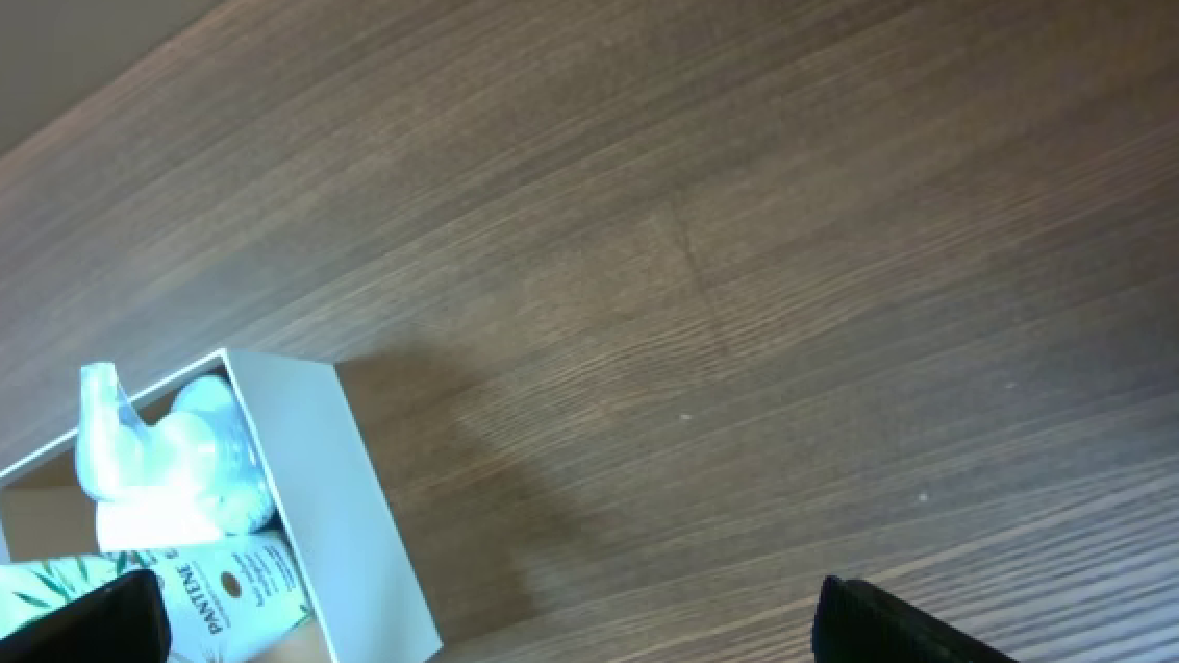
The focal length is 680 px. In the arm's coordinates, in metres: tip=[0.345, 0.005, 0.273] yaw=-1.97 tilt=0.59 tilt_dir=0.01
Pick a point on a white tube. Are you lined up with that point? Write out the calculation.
White tube: at (234, 599)
Spot straight below the gripper: (646, 479)
Gap right in the image ≈ -0.187 m
Gap up in the image ≈ -0.054 m
Image right, in the arm's axes = (cos(yaw), sin(yaw)) = (cos(-1.97), sin(-1.97)) = (-0.389, -0.921)
Image up, in the arm's axes = (-sin(yaw), cos(yaw)) = (0.921, -0.389)
Move = gap right × image right + gap up × image up = -0.187 × (-0.389, -0.921) + (-0.054) × (0.921, -0.389) = (0.023, 0.193) m
New position = tip + move = (0.345, 0.005) + (0.023, 0.193) = (0.368, 0.198) m
Length of the move = √(0.023² + 0.193²) = 0.194 m
Lined up (within 0.02 m)? 0.194 ≥ 0.02, so no
